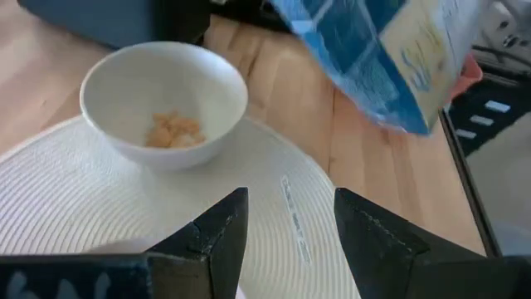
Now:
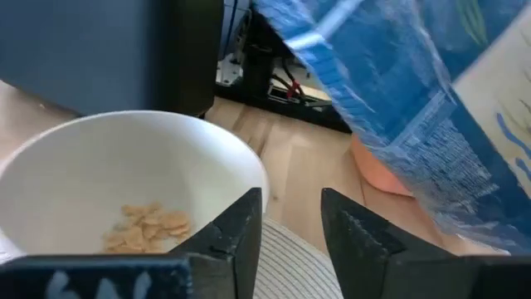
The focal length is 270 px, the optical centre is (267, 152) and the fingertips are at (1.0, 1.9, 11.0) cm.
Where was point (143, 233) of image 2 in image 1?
[168, 131]
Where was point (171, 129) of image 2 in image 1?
[179, 57]
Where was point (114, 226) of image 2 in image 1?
[148, 127]
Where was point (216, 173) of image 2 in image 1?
[214, 90]
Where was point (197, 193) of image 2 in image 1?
[201, 104]
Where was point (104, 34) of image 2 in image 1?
out of view
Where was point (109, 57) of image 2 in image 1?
out of view
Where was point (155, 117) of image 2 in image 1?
[166, 48]
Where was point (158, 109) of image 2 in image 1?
[166, 39]
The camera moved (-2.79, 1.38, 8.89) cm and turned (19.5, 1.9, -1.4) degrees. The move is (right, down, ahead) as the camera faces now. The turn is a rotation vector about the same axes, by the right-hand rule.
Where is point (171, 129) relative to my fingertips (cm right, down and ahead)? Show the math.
Same point in image 1: (179, 57)
Lens distortion: small
With the camera's turn undone = (179, 57) rotated by (-19.5, -1.9, 1.4) degrees = (176, 150)
Disparity in y = 150 - 129 = 21 px
Pixels from centre = 150 - 152 = -2 px
Depth = (focal length * move down - pixels from centre * move ahead) / disparity = (270 * 1.38 - (-2) * 8.89) / 21 = (372.6 - (-17.78)) / 21 = 390.38 / 21 = 18.6 cm
Right of the camera = (x - centre x) * depth / focal length = (171 - 267) * 18.6 / 270 = -6.6 cm
Down from the camera = (y - centre y) * depth / focal length = (129 - 152) * 18.6 / 270 = -1.6 cm
Offset = (right, down, depth) - fingertips = (-6.6, -1.6, 18.6) - (1.0, 1.9, 11.0) = (-7.6, -3.5, 7.6) cm
If I closed now, would that point be between the fingertips? no
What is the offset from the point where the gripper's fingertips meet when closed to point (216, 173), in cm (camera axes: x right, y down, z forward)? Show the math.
Same point in image 1: (214, 90)
Lens distortion: small, but the point shifts too little to triangulate reliably
Depth by eye ~ 18.5 cm
Right of the camera = (x - centre x) * depth / focal length = (216 - 267) * 18.5 / 270 = -3.5 cm
Down from the camera = (y - centre y) * depth / focal length = (173 - 152) * 18.5 / 270 = 1.4 cm
Offset = (right, down, depth) - fingertips = (-3.5, 1.4, 18.5) - (1.0, 1.9, 11.0) = (-4.5, -0.5, 7.5) cm
If I closed now, would that point be between the fingertips? no
